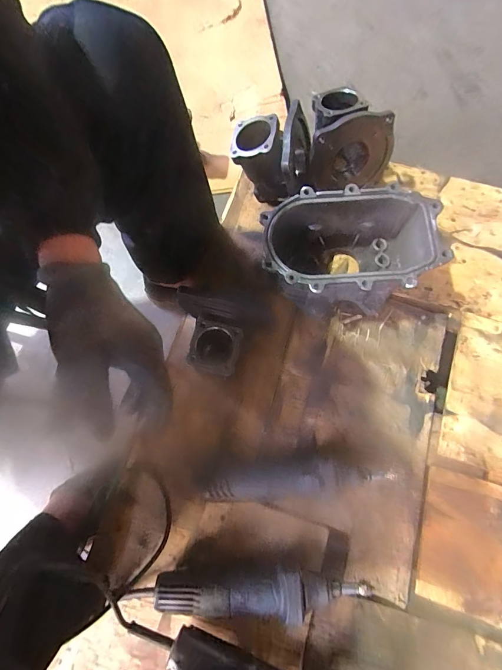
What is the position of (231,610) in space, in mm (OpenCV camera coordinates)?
(-25, 355, 430)

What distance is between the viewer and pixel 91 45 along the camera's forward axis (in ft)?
0.912

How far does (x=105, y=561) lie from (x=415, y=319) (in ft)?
1.968

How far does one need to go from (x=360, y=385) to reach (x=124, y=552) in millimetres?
431

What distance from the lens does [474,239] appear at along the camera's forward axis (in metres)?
0.611

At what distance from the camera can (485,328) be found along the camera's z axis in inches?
22.66

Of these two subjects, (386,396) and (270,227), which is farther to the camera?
(386,396)

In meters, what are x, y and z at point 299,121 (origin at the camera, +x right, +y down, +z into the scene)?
(0.083, -0.367, 0.574)

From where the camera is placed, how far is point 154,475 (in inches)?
20.49

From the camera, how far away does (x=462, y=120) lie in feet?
2.786

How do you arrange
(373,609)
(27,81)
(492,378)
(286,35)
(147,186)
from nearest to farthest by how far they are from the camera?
(27,81)
(147,186)
(373,609)
(492,378)
(286,35)

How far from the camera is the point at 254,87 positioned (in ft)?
2.969

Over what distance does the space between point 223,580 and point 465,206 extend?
29.09 inches

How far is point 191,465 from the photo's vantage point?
1.704 feet

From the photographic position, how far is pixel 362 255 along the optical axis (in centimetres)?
60.7

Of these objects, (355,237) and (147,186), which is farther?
(355,237)

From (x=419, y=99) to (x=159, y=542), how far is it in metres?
1.095

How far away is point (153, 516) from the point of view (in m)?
0.484

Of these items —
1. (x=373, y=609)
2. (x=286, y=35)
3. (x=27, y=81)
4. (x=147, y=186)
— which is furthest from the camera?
(x=286, y=35)

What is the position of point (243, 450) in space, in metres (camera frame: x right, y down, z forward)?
(-0.013, 0.186, 0.536)

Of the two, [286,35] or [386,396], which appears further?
[286,35]

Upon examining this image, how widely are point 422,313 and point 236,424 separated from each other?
0.379 metres

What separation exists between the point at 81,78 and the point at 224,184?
0.560 meters
